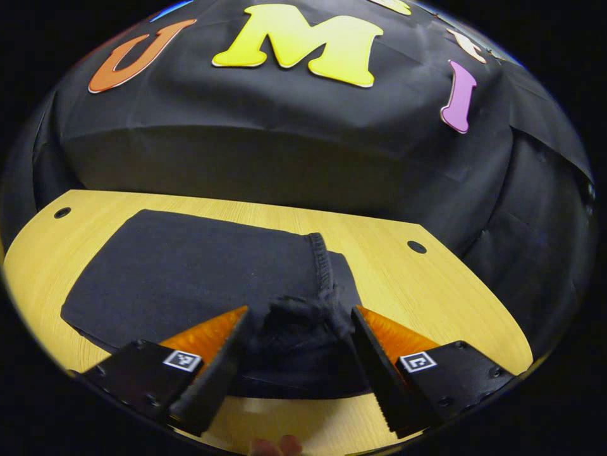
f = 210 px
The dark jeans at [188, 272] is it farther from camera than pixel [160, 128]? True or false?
false

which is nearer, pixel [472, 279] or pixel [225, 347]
pixel [225, 347]

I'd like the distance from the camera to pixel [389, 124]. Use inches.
about 12.6 inches

